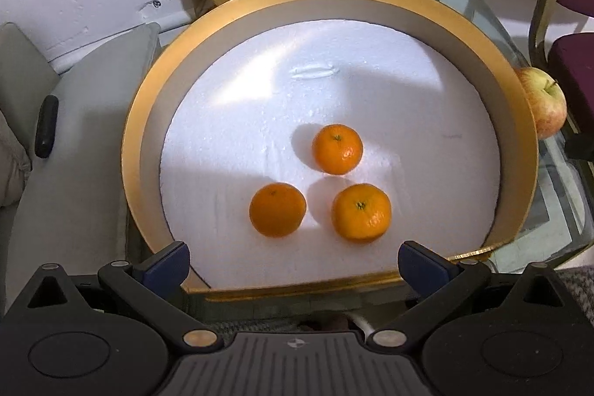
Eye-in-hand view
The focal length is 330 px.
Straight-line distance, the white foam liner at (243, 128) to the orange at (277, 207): 114 mm.
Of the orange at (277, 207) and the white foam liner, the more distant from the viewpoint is the white foam liner.
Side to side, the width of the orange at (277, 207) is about 43 mm.
